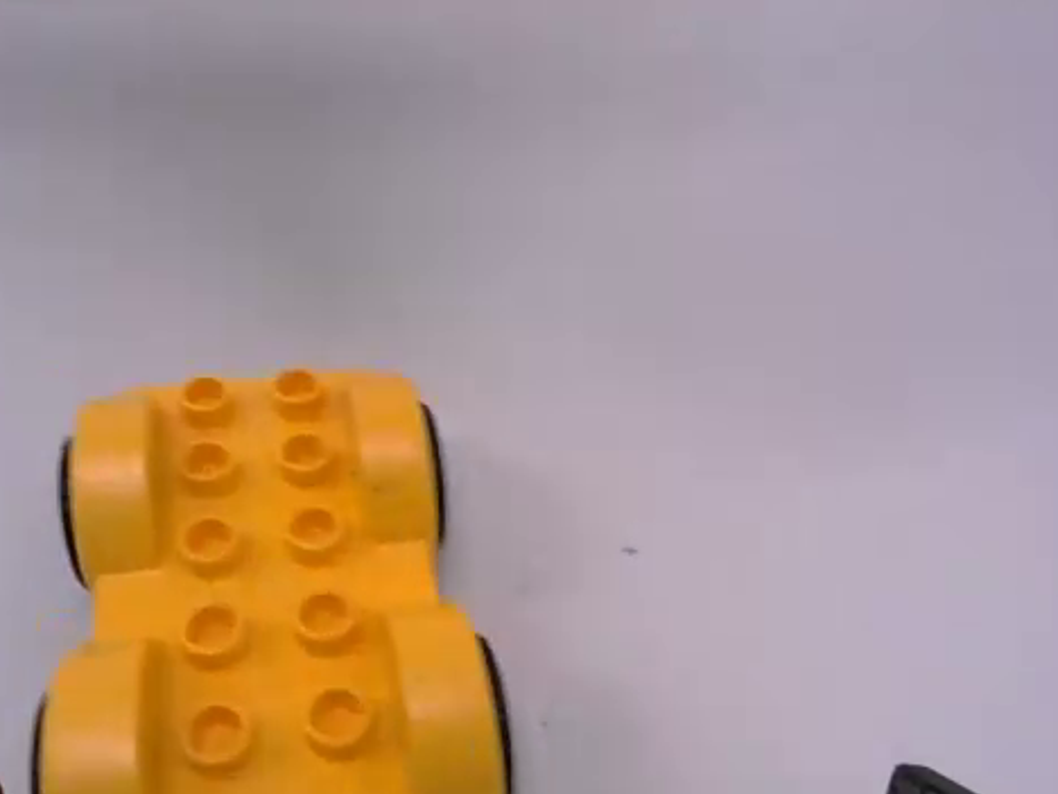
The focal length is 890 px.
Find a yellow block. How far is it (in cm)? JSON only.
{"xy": [270, 758], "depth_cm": 11.7}
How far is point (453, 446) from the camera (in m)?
0.184
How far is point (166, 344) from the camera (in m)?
0.199
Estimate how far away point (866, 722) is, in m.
0.148
